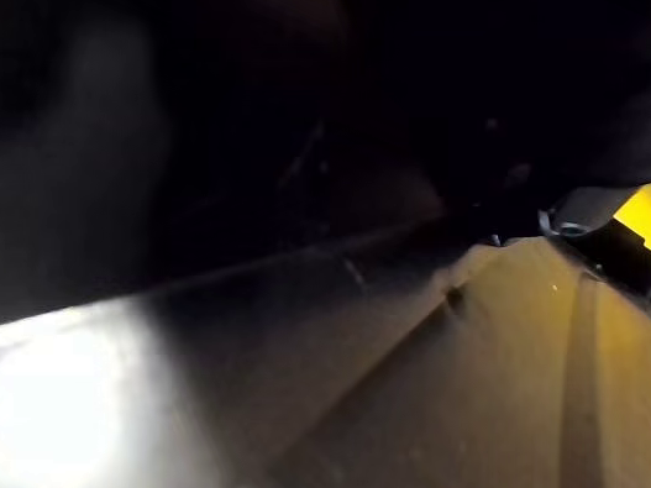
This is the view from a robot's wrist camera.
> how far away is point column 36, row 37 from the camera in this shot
Approximately 0.047 m.
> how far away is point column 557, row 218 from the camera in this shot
Approximately 0.091 m.
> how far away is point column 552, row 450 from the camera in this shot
Approximately 0.090 m.
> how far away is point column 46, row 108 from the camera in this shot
Approximately 0.049 m.
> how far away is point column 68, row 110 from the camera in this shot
Approximately 0.050 m.
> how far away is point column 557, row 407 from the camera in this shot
Approximately 0.101 m.
